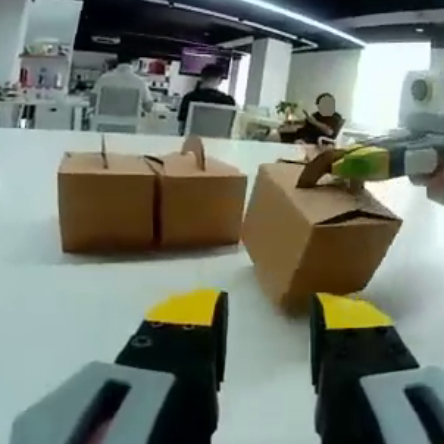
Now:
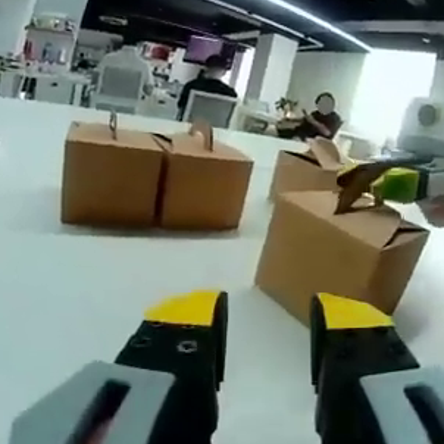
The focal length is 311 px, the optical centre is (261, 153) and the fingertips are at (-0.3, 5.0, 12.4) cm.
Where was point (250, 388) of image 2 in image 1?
[250, 388]
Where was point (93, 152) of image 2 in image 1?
[85, 182]
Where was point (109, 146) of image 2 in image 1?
[101, 175]
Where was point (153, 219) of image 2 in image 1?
[153, 241]
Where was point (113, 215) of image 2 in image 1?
[113, 240]
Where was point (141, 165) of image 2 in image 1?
[134, 190]
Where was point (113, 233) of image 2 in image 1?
[114, 258]
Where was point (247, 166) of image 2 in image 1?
[241, 181]
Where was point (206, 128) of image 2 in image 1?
[197, 146]
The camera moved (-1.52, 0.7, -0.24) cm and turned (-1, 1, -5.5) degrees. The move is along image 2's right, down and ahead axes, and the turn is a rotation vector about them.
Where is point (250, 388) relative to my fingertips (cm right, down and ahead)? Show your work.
Match in image 1: (250, 388)
Lens distortion: too large to triangulate
Depth by eye ~ 13.5 cm
Right of the camera ~ -0.6 cm
Down from the camera ~ 13.0 cm
Offset = (right, down, depth) - fingertips = (-0.6, 13.0, 13.5) - (-0.3, 5.0, 12.4) = (-0.3, 8.0, 1.1) cm
Would closing now pinch that exact spot? no
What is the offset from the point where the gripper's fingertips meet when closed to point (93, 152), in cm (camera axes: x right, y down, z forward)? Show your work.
Match in image 1: (85, 182)
Lens distortion: too large to triangulate
Depth by eye ~ 24.8 cm
Right of the camera ~ -15.0 cm
Down from the camera ~ -0.1 cm
Offset = (right, down, depth) - fingertips = (-15.0, -0.1, 24.8) - (-0.3, 5.0, 12.4) = (-14.7, -5.1, 12.4) cm
Would closing now pinch that exact spot? no
